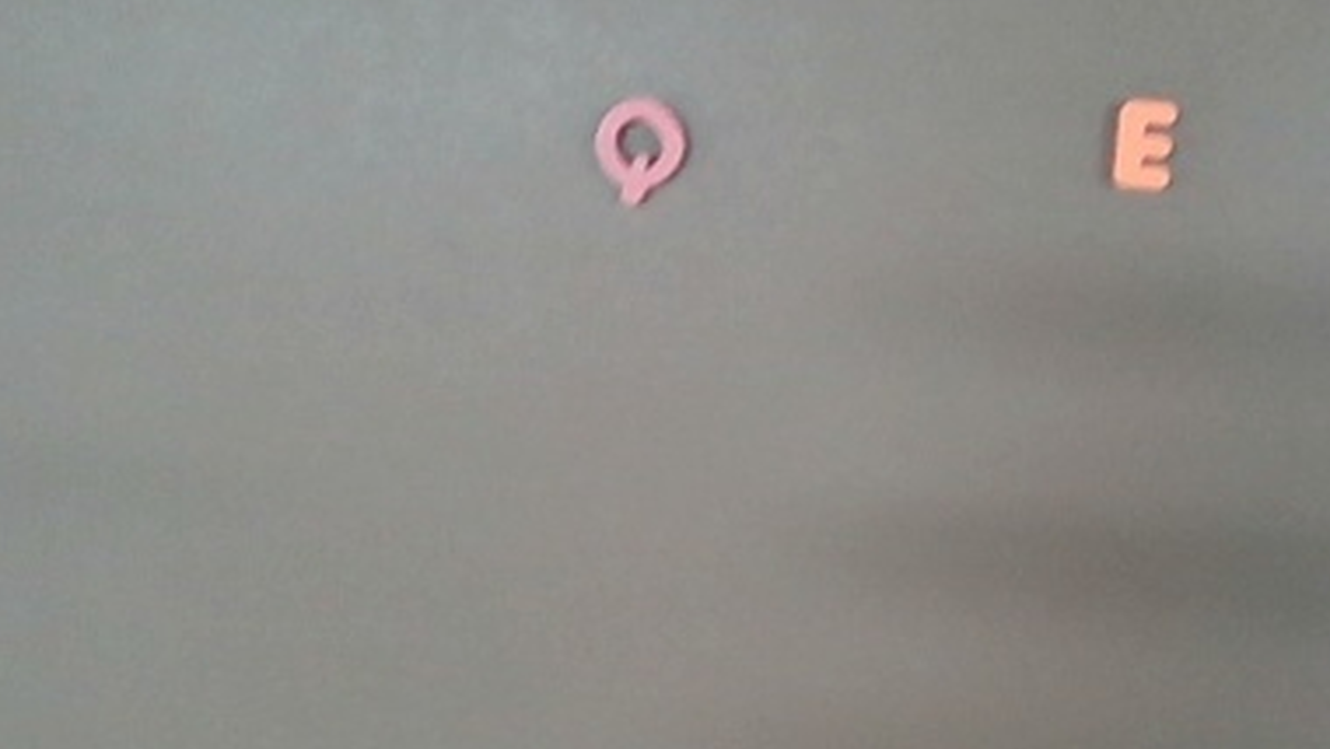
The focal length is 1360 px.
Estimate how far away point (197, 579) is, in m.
0.558
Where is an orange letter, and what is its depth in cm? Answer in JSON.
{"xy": [1142, 127], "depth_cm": 51.1}
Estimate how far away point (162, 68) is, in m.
0.518
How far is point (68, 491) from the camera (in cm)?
55.2
